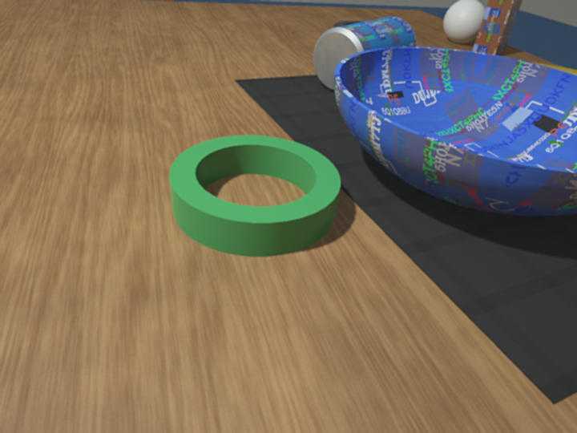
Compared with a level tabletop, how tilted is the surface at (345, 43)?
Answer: 90°
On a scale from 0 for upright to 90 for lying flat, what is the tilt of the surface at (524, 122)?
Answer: 51°
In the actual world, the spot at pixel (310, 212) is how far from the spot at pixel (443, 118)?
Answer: 0.225m
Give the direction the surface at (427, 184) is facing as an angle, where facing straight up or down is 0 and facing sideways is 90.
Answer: 45°
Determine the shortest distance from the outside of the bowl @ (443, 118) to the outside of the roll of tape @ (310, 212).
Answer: 0.023m
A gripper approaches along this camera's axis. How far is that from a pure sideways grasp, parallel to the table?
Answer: 36°
